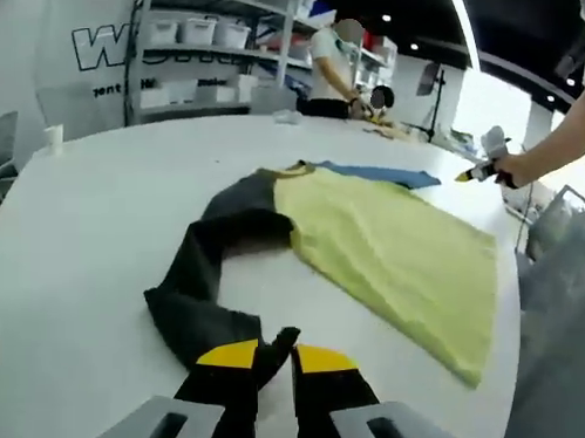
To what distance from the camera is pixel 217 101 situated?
2128mm

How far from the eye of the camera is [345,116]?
5.576 feet

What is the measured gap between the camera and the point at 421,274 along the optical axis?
0.260 m

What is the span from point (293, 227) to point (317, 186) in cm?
16.7

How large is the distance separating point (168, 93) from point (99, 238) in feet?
7.179

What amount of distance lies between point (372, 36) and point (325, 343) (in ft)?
19.888

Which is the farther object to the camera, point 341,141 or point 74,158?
point 341,141

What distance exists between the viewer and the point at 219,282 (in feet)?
0.688

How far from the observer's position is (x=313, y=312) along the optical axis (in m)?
0.199

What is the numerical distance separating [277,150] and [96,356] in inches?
22.57

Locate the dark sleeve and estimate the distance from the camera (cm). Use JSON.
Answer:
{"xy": [208, 275], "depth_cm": 19.6}

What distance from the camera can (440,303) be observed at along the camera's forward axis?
0.726 feet

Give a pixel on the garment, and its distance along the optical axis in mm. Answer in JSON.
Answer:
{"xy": [400, 252], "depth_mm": 293}

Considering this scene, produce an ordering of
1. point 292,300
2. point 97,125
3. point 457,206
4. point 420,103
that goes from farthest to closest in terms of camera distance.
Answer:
point 420,103 > point 97,125 > point 457,206 > point 292,300

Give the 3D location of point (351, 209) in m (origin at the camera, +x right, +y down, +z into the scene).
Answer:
(0.088, -0.015, 0.366)

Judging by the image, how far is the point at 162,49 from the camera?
151.5 centimetres

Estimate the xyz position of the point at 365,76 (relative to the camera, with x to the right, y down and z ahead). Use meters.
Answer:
(1.263, -2.455, 3.658)

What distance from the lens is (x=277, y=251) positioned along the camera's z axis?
26.2 centimetres

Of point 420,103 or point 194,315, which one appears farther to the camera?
point 420,103
